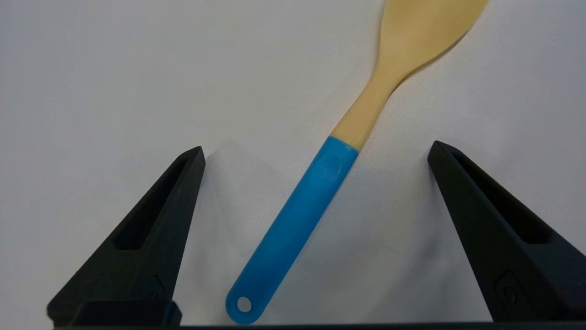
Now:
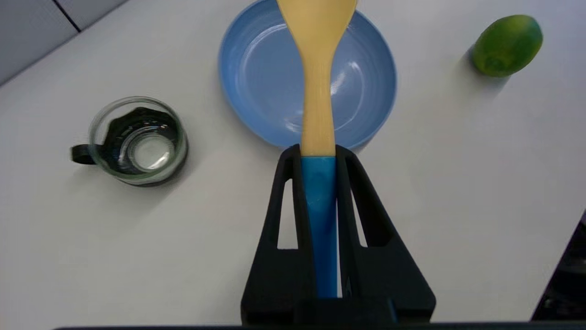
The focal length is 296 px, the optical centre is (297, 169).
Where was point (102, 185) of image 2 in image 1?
out of view
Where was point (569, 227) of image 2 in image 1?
out of view
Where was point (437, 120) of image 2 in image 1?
out of view
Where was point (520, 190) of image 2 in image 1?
out of view
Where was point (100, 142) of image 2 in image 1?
out of view
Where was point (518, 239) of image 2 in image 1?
out of view
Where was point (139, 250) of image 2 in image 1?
out of view
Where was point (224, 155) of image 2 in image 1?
out of view
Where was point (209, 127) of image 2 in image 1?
out of view
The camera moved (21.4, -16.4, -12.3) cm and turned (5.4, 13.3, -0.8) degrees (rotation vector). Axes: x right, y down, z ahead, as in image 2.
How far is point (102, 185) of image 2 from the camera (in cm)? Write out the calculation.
Same point in image 1: out of view, so can't triangulate
Depth by eye ~ 28.7 cm
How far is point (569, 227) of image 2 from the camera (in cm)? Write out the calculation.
Same point in image 1: out of view, so can't triangulate
Depth by eye ~ 35.7 cm
